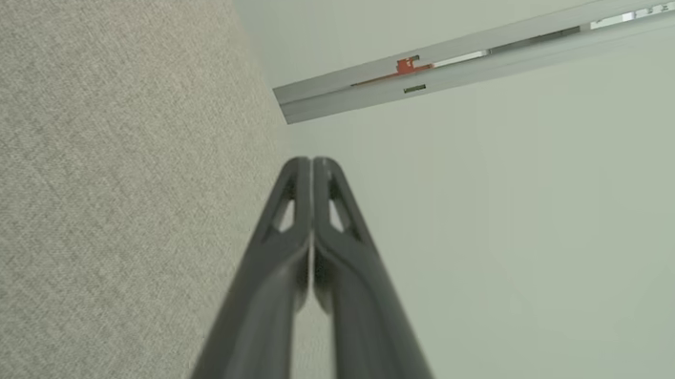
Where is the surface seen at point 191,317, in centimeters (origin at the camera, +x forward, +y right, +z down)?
(24.5, -7.7, 6.7)

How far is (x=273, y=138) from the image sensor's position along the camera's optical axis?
40.9 cm

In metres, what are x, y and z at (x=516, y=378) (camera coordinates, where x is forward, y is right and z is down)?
(1.183, 0.432, 0.453)

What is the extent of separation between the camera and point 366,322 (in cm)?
6.7

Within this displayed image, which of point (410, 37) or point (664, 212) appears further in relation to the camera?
point (664, 212)

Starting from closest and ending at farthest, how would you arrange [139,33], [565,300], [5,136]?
[5,136], [139,33], [565,300]

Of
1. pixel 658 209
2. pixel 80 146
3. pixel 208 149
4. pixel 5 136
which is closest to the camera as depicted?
pixel 5 136

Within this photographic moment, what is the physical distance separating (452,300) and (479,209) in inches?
9.83

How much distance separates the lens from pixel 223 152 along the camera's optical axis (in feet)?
1.009

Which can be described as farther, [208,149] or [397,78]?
[397,78]

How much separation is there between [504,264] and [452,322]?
20.2 cm

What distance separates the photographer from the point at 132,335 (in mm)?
203

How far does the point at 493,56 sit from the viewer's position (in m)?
0.710

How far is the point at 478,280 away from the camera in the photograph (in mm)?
993

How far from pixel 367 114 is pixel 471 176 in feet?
0.723

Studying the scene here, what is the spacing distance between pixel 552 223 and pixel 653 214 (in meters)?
0.165

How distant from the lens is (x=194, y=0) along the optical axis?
1.014ft

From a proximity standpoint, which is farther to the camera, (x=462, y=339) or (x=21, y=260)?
(x=462, y=339)

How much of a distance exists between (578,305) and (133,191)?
101.8cm

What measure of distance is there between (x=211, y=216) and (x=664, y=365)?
1.198 metres

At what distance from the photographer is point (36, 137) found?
168 millimetres

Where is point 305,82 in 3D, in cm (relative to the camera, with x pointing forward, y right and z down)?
(76.4, -5.1, -18.2)

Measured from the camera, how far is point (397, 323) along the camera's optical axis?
2.63 inches
